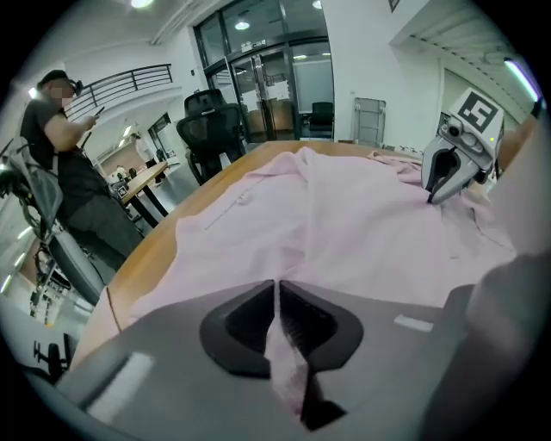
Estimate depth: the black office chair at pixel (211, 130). Approximately 83.7 centimetres.
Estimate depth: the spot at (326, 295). Approximately 7.2 centimetres.
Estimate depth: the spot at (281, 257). Approximately 13.2 centimetres.
